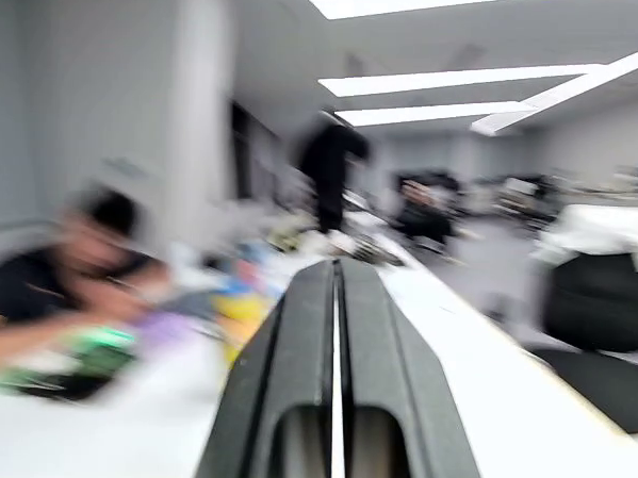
Q: Which would the camera see as farther away: the surface at column 245, row 353 or the surface at column 76, row 232?
A: The surface at column 76, row 232
Q: Estimate how far from the lens the surface at column 244, row 415 is.
A: About 5.4 centimeters
Q: Is the surface at column 53, row 410 further back in the scene than the surface at column 513, row 356? (Y/N)
A: N
Q: What's the length of the vector from the surface at column 28, row 474 to the surface at column 244, row 415?
A: About 56.7 centimeters
Q: Give me the range from the camera to the surface at column 529, row 357.
A: About 65.4 centimeters
